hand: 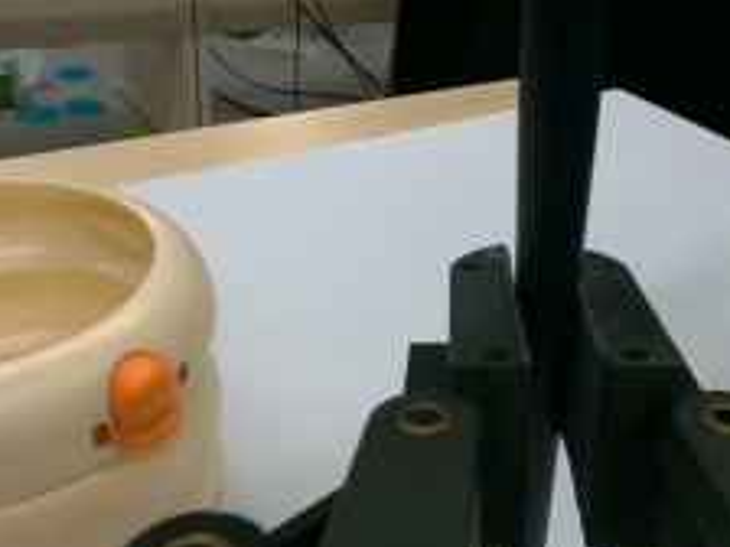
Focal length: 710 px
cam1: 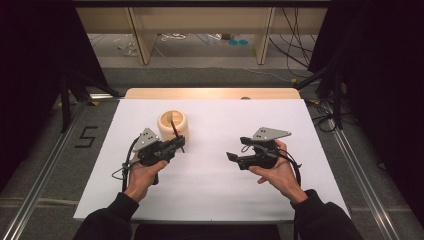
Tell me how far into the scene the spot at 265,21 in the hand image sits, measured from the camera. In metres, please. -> 1.705 meters
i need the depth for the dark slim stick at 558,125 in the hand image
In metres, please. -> 0.076 meters
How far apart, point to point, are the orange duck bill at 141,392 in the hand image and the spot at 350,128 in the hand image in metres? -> 0.411 meters
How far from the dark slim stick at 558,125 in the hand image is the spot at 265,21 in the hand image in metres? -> 1.747 meters
